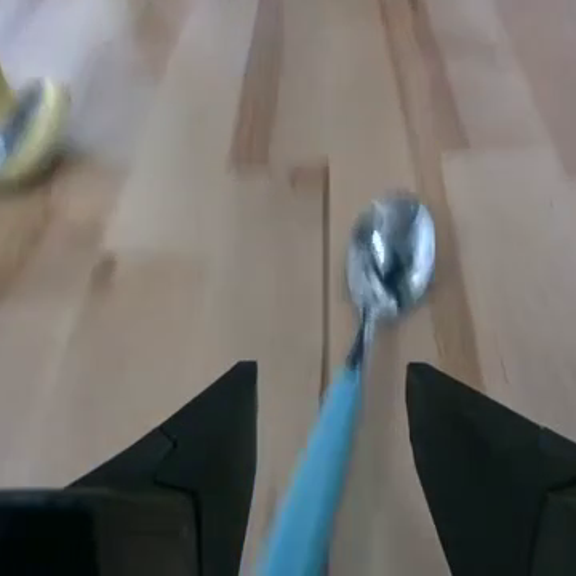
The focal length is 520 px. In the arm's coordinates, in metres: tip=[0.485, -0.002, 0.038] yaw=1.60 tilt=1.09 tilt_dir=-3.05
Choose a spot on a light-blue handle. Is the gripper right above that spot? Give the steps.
Light-blue handle: at (328, 420)
Spot straight below the gripper: (341, 454)
Gap right in the picture ≈ -0.003 m
Gap up in the picture ≈ 0.010 m
Picture right, in the arm's axes = (cos(yaw), sin(yaw)) = (cos(1.60), sin(1.60)) = (-0.029, 1.000)
Picture up, in the arm's axes = (-sin(yaw), cos(yaw)) = (-1.000, -0.029)
Move = gap right × picture right + gap up × picture up = -0.003 × (-0.029, 1.000) + 0.010 × (-1.000, -0.029) = (-0.010, -0.003) m
Target = tip + move = (0.485, -0.002) + (-0.010, -0.003) = (0.475, -0.005) m
Length of the move = √((-0.010)² + (-0.003)²) = 0.010 m
Lined up (within 0.02 m)? 0.010 < 0.02, so yes
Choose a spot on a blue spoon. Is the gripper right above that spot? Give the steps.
Blue spoon: at (391, 255)
Spot straight below the gripper: (341, 454)
Gap right in the picture ≈ 0.021 m
Gap up in the picture ≈ 0.060 m
Picture right, in the arm's axes = (cos(yaw), sin(yaw)) = (cos(1.60), sin(1.60)) = (-0.029, 1.000)
Picture up, in the arm's axes = (-sin(yaw), cos(yaw)) = (-1.000, -0.029)
Move = gap right × picture right + gap up × picture up = 0.021 × (-0.029, 1.000) + 0.060 × (-1.000, -0.029) = (-0.061, 0.019) m
Target = tip + move = (0.485, -0.002) + (-0.061, 0.019) = (0.424, 0.017) m
Length of the move = √((-0.061)² + 0.019²) = 0.064 m
Lined up (within 0.02 m)? 0.064 ≥ 0.02, so no
